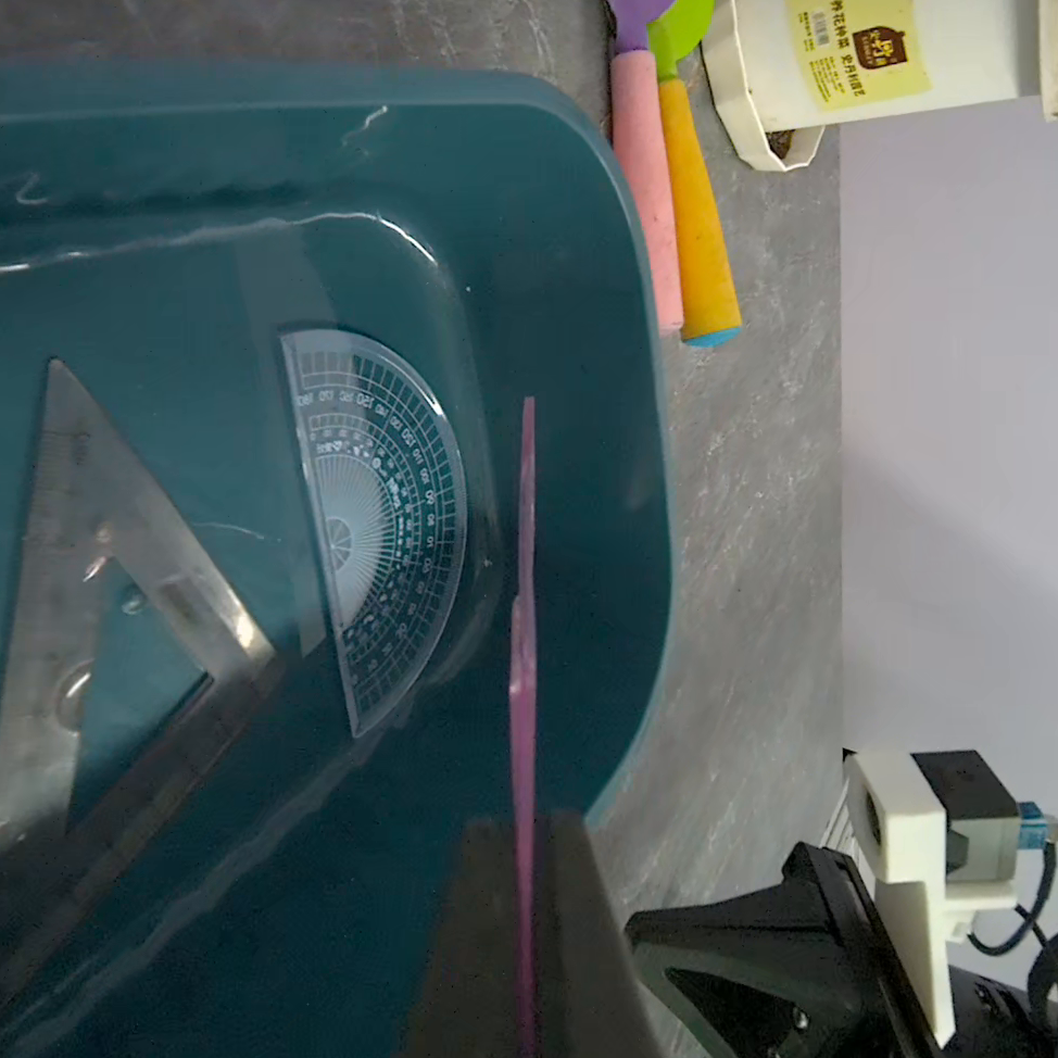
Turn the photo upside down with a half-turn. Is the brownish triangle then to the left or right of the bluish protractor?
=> right
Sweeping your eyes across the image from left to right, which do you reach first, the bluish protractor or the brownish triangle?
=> the brownish triangle
